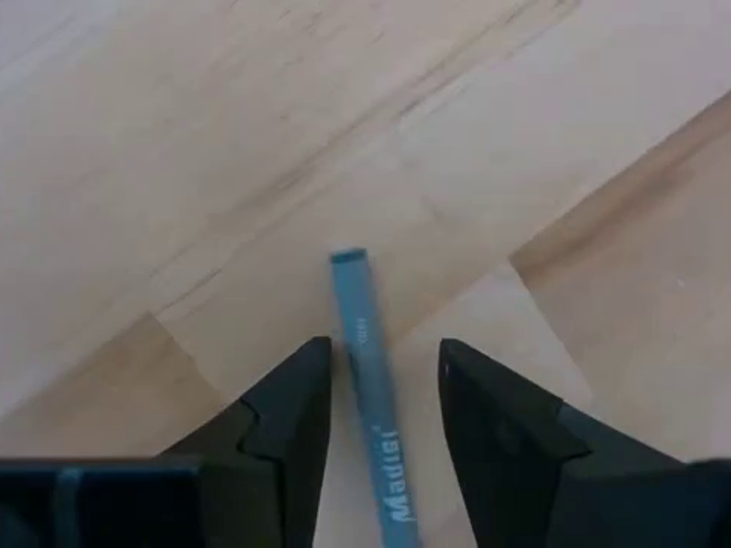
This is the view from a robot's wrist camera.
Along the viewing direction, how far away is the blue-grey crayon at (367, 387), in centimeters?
Roughly 10.4 cm.
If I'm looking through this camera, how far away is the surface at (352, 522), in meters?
About 0.110 m.
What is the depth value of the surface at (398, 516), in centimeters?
Close to 10.8 cm.
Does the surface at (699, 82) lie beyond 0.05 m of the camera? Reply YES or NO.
YES.
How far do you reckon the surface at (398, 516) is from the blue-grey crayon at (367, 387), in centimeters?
~3.0 cm
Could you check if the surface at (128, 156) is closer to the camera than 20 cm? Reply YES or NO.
YES.
